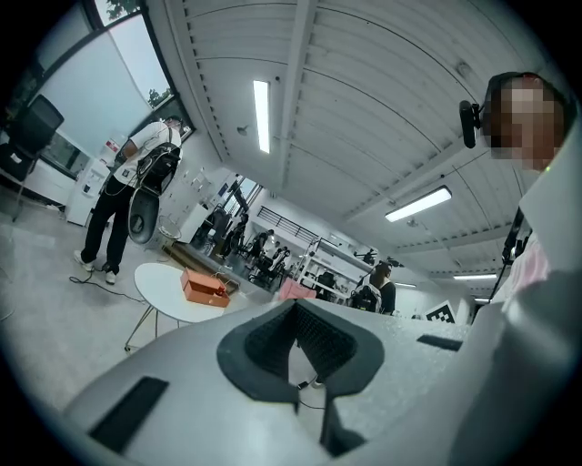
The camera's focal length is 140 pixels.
Could you estimate how far the box at (205, 287) is from the camera, in feet?
Answer: about 2.2 feet
Camera distance of pixel (331, 287), in feet?
Answer: about 12.8 feet
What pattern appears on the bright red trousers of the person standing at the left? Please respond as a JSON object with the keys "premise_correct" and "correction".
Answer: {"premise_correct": false, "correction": "The person standing at the left is wearing dark trousers, not bright red ones."}
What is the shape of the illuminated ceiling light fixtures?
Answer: The illuminated ceiling light fixtures are long, narrow rectangles.
Q: distance between pixel (291, 164) and the box at (205, 287), in feet?
Answer: about 9.4 feet
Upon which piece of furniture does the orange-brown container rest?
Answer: The orange-brown container rests on a white table.
Please tell me the depth of pixel (240, 199) as seen from the camera. Give it in feet.
Answer: about 20.8 feet
